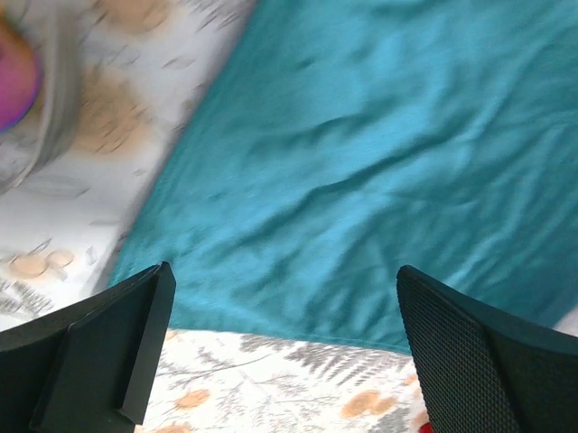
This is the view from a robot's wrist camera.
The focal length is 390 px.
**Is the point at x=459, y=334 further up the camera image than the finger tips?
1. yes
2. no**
2.

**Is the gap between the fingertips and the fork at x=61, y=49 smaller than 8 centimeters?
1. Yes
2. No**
2.

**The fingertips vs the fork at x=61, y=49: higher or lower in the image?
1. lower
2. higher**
1.

